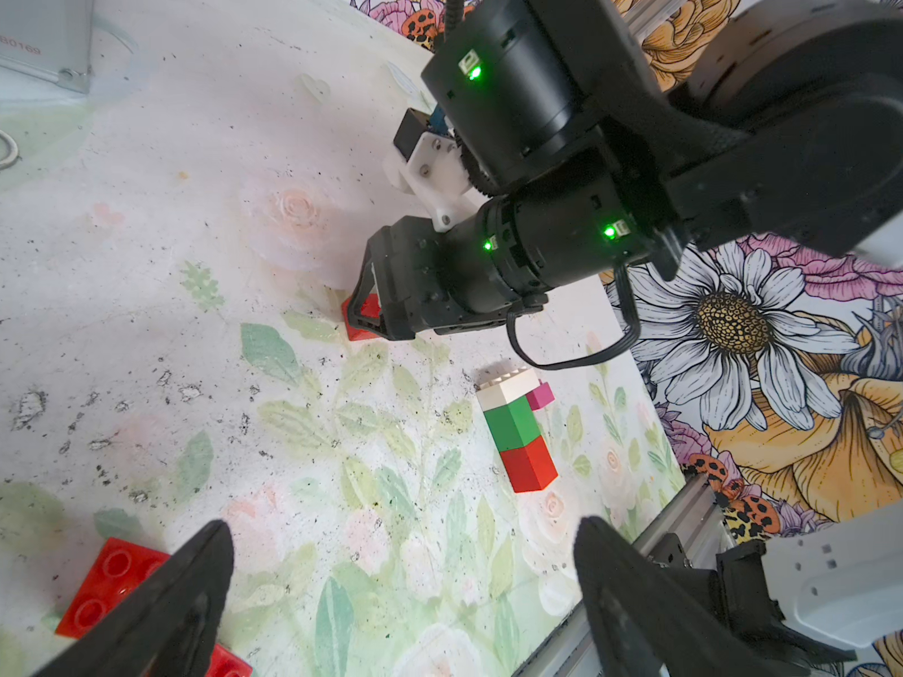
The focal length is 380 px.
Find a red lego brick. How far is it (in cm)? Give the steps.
Position in the image: (528, 464)
Opposite edges: (508, 475), (551, 458)
Apparent size = sqrt((551 - 508)**2 + (475 - 458)**2) = 46 px
Real size ~ 4.3 cm
Distance from the camera = focal length * real size / apparent size = 380 * 4.3 / 46 = 35.5 cm
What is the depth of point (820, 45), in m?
0.107
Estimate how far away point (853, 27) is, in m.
0.104
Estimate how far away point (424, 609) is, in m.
0.270
